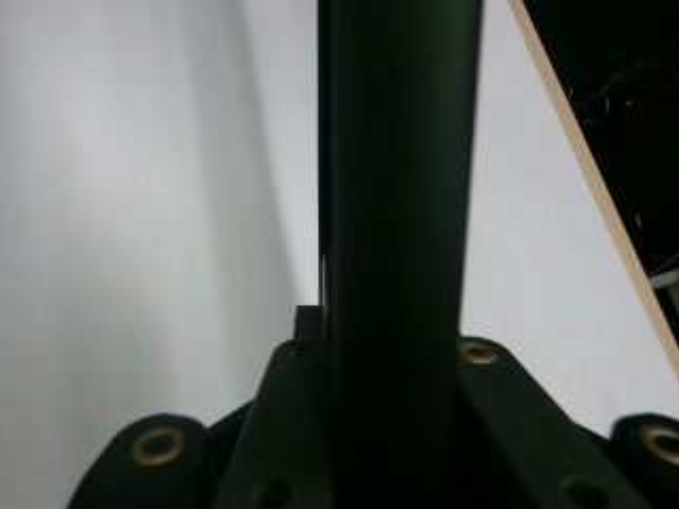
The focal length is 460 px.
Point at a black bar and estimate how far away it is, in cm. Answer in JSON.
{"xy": [406, 41], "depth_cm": 4.0}
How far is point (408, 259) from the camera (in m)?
0.046
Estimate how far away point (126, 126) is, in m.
0.181
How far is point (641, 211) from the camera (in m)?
1.681
